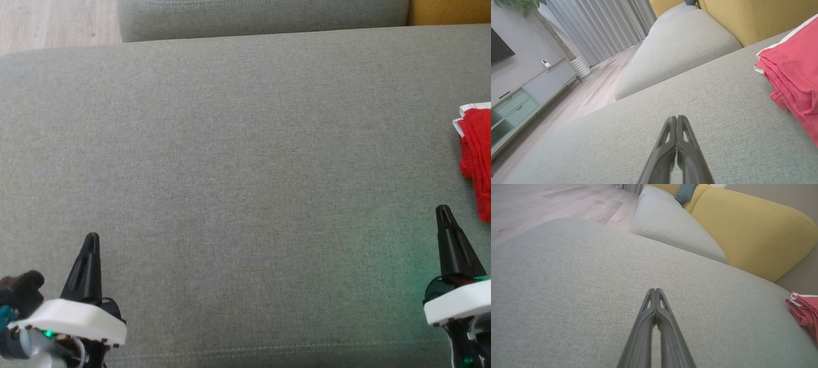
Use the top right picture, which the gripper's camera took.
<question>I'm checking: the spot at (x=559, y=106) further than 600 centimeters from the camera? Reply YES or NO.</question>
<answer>NO.</answer>
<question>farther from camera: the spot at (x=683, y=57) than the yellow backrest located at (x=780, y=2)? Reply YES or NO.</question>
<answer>YES.</answer>
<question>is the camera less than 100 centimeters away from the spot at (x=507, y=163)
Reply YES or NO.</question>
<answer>NO.</answer>
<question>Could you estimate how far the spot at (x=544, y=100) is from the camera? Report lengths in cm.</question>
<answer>250.2 centimeters.</answer>
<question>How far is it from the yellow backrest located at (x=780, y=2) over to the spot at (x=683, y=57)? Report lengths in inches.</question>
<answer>13.2 inches.</answer>
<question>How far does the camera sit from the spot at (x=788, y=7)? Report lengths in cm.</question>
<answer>43.9 centimeters.</answer>
